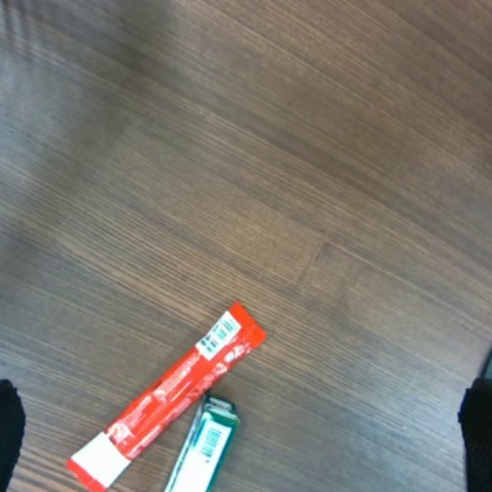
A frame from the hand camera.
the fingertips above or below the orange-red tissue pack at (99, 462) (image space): above
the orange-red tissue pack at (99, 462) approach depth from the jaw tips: 13.2 centimetres
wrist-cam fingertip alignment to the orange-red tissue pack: 9.7 centimetres to the left, then 18.9 centimetres down
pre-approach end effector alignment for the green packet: 1.9 centimetres to the left, then 15.3 centimetres down
